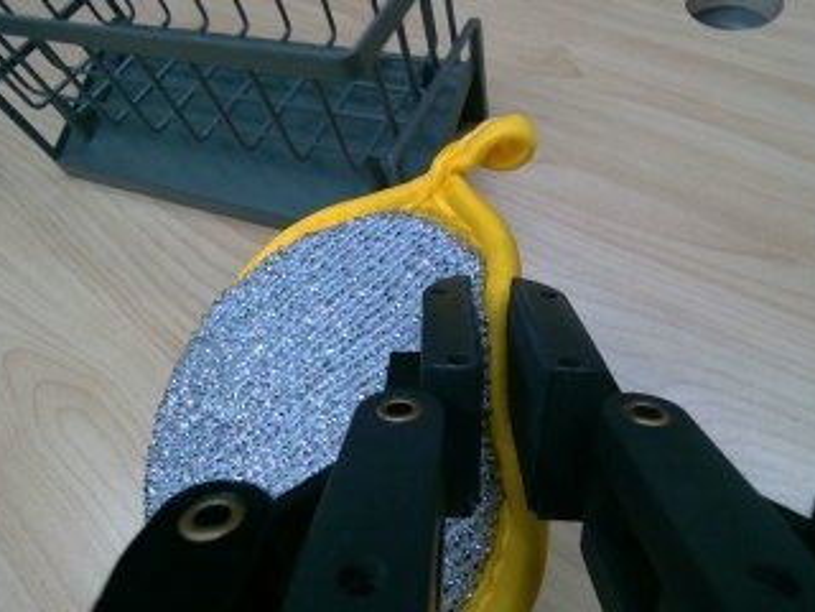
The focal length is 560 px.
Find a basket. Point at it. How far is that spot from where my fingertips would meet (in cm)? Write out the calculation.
Where the fingertips would meet: at (488, 338), depth: about 11.2 cm
Basket: at (240, 100), depth: about 29.1 cm
Forward = object depth - fingertip depth = 29.1 - 11.2 = 17.9 cm
Right of the fingertips: about -11.7 cm
Down from the fingertips: about -11.5 cm
Total distance = sqrt(forward^2 + right^2 + down^2) = sqrt(17.9^2 + (-11.7)^2 + (-11.5)^2) = 24.3 cm
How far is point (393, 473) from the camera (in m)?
0.061
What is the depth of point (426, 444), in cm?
6.6
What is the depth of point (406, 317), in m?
0.114
